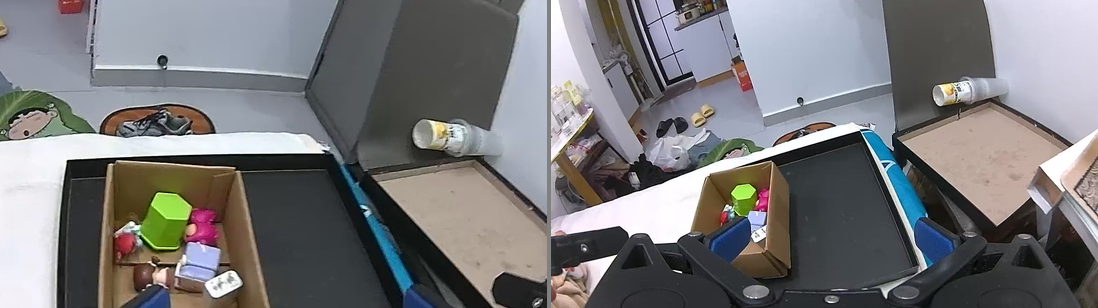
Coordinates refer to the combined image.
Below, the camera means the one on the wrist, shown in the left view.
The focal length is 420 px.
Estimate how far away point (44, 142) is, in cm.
56.7
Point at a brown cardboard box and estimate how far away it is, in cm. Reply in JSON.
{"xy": [257, 266], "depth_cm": 41.2}
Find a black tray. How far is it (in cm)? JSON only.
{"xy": [322, 244], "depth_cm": 59.1}
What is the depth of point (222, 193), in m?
0.52
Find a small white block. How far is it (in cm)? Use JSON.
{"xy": [224, 283], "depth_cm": 43.2}
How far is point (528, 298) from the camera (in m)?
0.18
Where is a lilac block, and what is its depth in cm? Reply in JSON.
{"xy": [199, 261], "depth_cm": 45.4}
